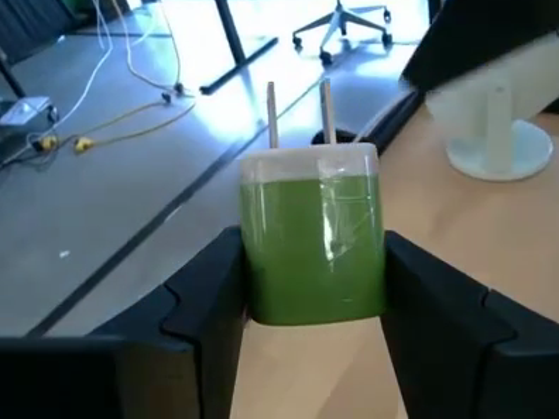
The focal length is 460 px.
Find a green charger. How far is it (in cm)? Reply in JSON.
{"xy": [315, 239], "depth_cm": 8.7}
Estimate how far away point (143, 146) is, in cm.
260.8
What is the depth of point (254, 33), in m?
3.53
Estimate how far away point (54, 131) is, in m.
3.10
